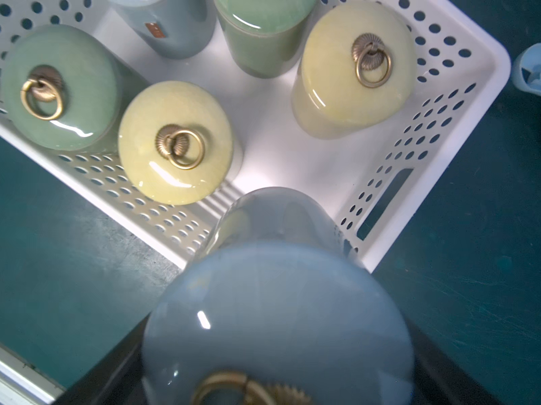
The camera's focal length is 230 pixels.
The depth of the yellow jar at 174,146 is 14 cm.
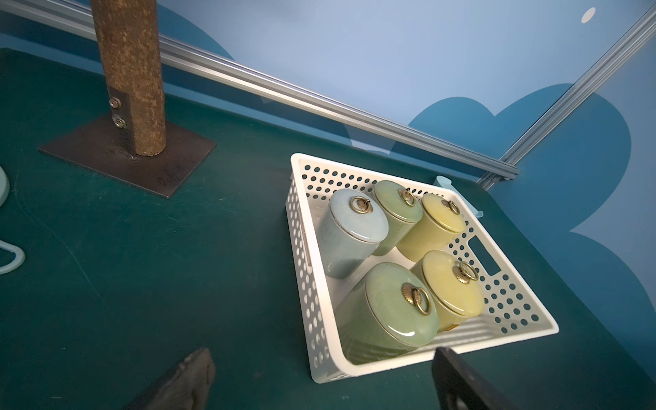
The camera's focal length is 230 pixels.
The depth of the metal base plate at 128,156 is 29 cm.
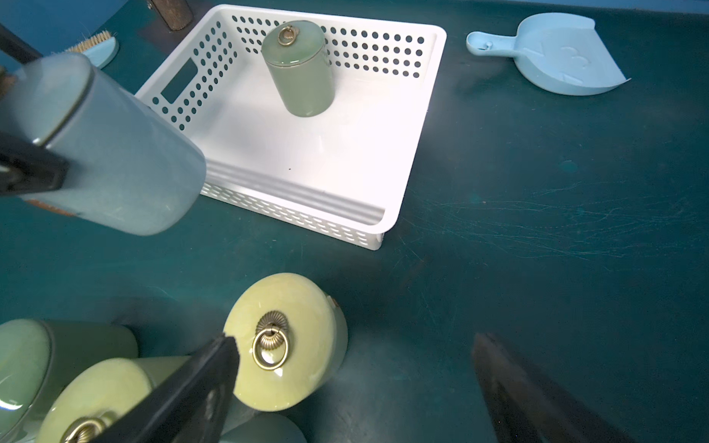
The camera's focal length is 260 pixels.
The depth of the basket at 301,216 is 26 cm.
